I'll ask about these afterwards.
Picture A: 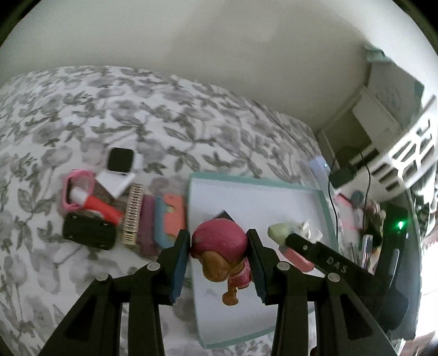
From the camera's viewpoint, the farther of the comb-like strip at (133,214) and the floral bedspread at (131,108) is the floral bedspread.
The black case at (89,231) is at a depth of 0.146 m.
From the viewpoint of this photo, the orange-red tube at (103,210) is 0.165 m away.
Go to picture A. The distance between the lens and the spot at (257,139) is 0.369 m.
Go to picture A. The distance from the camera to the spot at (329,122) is 0.558 m.
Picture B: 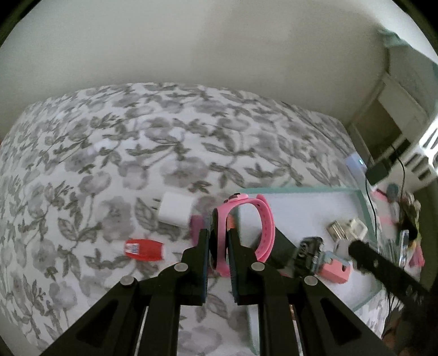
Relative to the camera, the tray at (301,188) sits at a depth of 0.256 m.
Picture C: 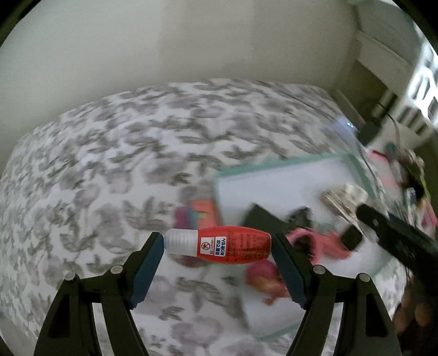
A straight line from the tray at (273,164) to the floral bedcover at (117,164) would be 0.262 m long.
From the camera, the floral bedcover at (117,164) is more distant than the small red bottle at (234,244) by 0.170 m.
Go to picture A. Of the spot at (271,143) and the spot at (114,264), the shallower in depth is the spot at (114,264).
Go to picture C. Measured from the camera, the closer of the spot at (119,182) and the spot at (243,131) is the spot at (119,182).
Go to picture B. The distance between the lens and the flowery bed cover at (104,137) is 0.284 m.
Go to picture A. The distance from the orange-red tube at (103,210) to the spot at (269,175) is 0.286 m.
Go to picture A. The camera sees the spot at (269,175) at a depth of 0.331 m.
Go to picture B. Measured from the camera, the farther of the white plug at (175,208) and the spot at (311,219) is the spot at (311,219).
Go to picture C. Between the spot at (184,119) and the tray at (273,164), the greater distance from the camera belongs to the spot at (184,119).
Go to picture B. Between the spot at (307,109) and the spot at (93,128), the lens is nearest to the spot at (93,128).
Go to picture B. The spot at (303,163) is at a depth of 0.325 m.
